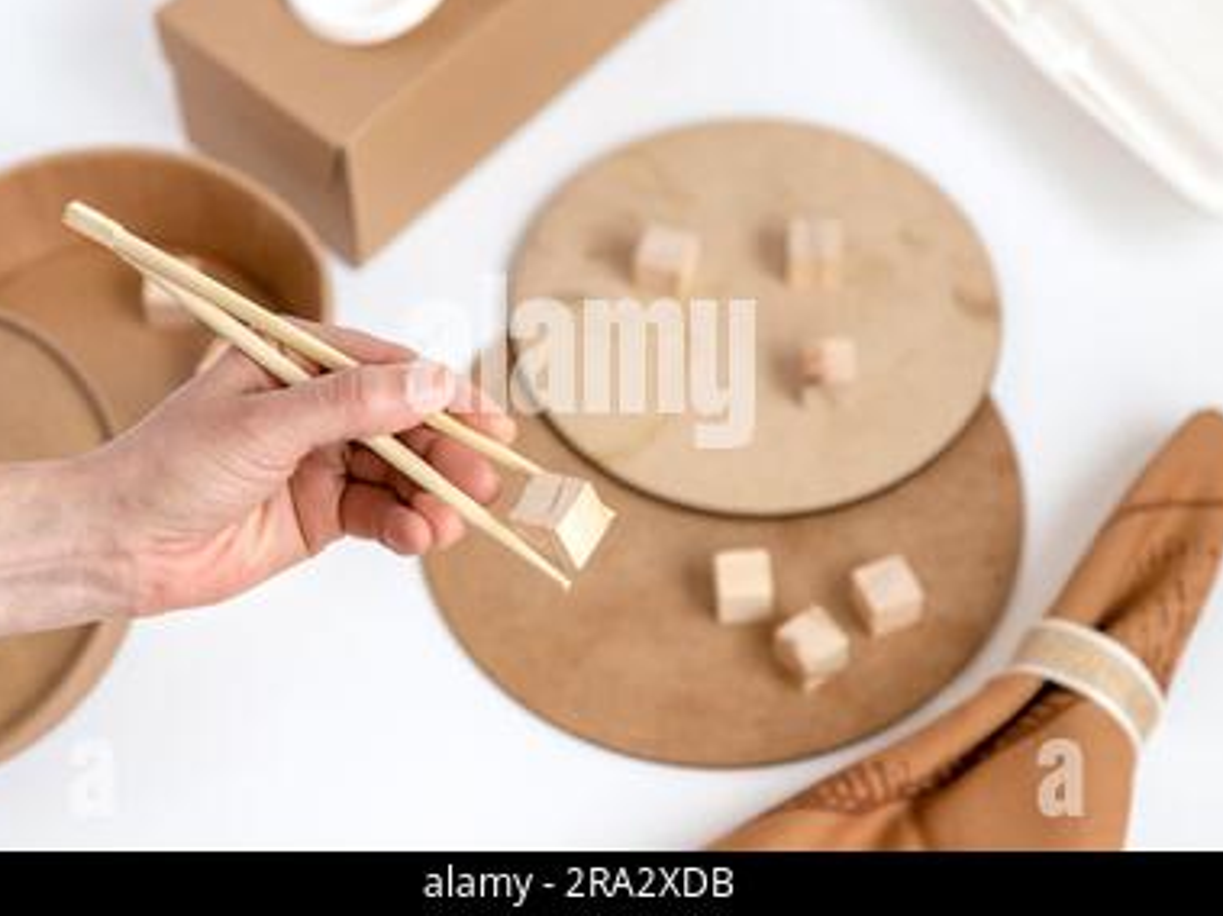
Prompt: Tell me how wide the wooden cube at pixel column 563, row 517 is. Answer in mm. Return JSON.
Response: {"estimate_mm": 27}

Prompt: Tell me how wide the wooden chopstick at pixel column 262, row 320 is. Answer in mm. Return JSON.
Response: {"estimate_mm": 7}

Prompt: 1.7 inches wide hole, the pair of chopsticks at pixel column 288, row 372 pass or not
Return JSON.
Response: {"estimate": true}

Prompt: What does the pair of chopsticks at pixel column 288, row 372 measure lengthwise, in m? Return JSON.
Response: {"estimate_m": 0.207}

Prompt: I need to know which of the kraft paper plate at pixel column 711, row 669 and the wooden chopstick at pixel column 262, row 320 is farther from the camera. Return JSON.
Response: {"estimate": "kraft paper plate"}

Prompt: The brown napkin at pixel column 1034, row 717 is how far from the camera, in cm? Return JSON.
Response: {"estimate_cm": 128.2}

